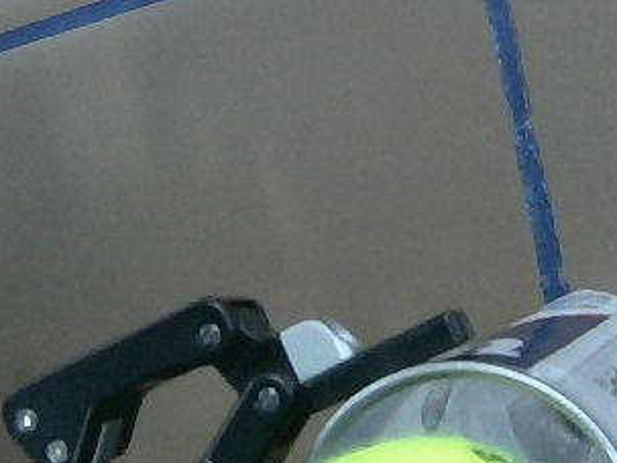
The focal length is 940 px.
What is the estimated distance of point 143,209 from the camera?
0.480 m

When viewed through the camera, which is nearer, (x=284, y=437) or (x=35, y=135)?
(x=284, y=437)

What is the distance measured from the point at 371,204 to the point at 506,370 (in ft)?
0.667

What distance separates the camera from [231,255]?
46.0 centimetres

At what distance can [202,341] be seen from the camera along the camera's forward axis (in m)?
0.223

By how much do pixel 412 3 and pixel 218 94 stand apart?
0.107 metres

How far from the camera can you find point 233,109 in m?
0.452

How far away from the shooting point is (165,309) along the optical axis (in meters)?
0.479

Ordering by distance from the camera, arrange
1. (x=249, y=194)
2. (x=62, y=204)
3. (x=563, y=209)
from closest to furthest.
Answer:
1. (x=563, y=209)
2. (x=249, y=194)
3. (x=62, y=204)

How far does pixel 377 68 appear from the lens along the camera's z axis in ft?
1.375

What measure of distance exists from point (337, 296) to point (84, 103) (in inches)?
6.65

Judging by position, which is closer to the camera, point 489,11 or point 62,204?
point 489,11

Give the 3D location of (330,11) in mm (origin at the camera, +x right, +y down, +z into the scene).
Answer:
(10, -101, 426)

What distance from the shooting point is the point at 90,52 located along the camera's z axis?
0.485 meters

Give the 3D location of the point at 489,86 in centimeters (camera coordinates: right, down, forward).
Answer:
(7.8, -6.2, 39.8)

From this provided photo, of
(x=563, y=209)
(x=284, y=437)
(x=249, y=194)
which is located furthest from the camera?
(x=249, y=194)

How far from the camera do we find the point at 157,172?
47.4cm

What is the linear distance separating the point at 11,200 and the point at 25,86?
0.062 metres

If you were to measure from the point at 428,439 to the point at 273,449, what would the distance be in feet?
0.200

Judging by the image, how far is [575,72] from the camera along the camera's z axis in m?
0.382

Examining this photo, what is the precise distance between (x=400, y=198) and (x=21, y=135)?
21.7 cm

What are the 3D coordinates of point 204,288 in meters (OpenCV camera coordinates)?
(-0.051, 0.027, 0.469)

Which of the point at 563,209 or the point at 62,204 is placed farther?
the point at 62,204
